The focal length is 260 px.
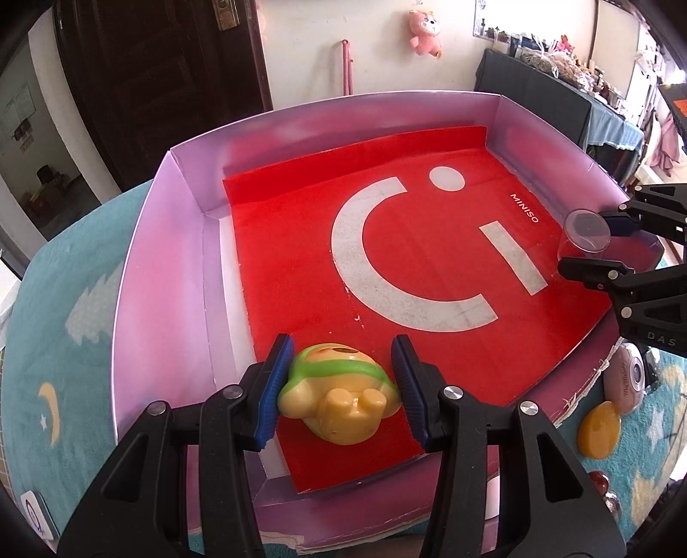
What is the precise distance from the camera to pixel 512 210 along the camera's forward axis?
0.182 meters

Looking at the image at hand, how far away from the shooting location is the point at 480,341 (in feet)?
0.424

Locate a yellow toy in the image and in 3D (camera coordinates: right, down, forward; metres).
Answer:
[340, 398], at (-0.001, 0.041, 0.081)

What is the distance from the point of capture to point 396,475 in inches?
3.74

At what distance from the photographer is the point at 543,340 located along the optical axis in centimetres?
12.3

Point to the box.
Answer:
(141, 266)

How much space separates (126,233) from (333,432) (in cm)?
32.0

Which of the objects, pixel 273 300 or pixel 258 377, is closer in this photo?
pixel 258 377

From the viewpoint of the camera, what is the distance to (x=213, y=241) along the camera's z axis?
0.194m

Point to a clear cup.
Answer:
(585, 235)

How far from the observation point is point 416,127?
20.9 cm

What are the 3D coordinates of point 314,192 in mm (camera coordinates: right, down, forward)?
(-23, -68, 209)

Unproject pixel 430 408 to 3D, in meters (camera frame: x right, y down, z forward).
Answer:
(0.026, 0.040, 0.068)

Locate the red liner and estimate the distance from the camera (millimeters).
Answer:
(430, 351), 129 millimeters

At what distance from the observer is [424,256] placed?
164 millimetres

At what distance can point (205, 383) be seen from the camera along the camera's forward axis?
0.417 feet

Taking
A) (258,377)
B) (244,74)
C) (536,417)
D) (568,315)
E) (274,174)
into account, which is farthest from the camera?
(244,74)

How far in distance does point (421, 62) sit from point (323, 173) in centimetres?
116.4

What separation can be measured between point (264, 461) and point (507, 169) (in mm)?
298

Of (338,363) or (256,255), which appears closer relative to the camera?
(338,363)

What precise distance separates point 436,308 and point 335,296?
59mm
